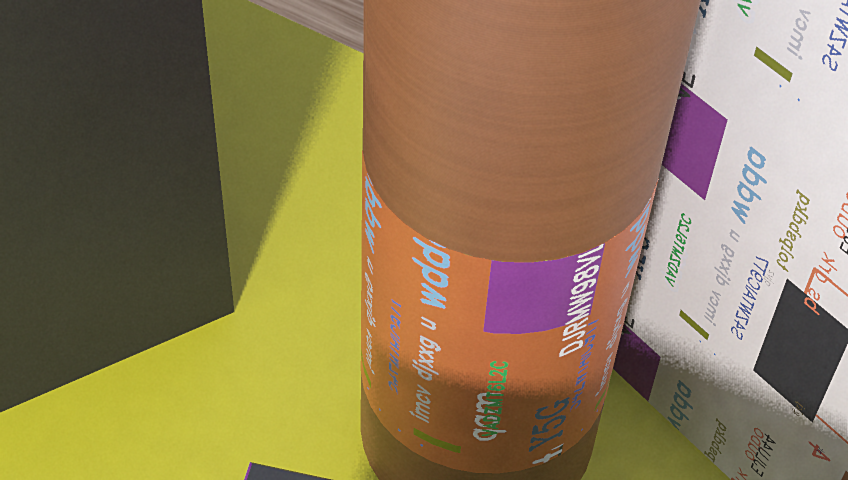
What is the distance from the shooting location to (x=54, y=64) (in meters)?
0.45

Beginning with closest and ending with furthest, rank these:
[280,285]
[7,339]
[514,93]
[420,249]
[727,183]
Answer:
[514,93] < [420,249] < [727,183] < [7,339] < [280,285]

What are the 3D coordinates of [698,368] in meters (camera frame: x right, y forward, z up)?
(0.097, 0.530, -0.046)

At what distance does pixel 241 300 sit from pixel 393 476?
0.351ft

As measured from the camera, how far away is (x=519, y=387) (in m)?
0.46

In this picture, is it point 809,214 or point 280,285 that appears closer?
point 809,214

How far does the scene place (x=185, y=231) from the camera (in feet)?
1.77

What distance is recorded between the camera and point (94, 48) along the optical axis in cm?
45.4

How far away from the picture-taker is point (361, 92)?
66.9 cm

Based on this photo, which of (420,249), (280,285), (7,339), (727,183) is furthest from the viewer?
(280,285)

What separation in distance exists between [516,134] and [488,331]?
85mm

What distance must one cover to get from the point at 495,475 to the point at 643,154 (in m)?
0.15

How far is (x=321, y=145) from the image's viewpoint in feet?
2.13

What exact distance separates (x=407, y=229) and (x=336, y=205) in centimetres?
20.8

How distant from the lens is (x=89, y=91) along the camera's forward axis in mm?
465

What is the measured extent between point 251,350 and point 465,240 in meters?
0.19

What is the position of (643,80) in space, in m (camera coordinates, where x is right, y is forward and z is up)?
(0.055, 0.371, 0.040)

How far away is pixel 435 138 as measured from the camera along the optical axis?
1.264 feet

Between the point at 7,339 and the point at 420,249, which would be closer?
the point at 420,249

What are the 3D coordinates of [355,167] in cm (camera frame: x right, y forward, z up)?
(-2.9, 64.1, 3.1)

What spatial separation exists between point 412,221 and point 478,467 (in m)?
0.12

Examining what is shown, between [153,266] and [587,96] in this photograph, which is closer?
[587,96]

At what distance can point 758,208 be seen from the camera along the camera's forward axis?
45.8 centimetres
